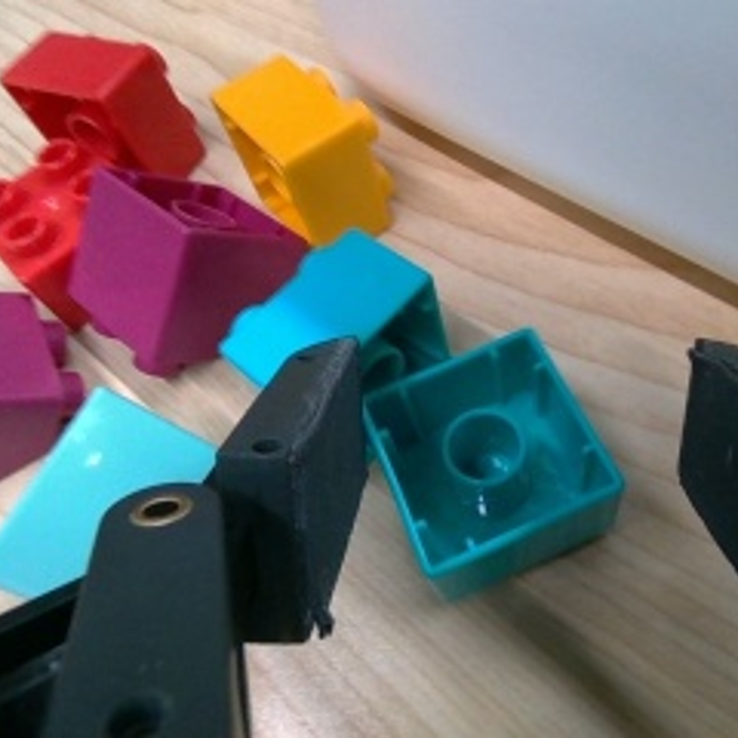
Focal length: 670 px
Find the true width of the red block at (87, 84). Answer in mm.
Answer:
25 mm
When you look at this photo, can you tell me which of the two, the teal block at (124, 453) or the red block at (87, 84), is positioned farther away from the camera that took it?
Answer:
The red block
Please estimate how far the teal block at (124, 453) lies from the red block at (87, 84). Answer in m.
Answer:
0.09 m
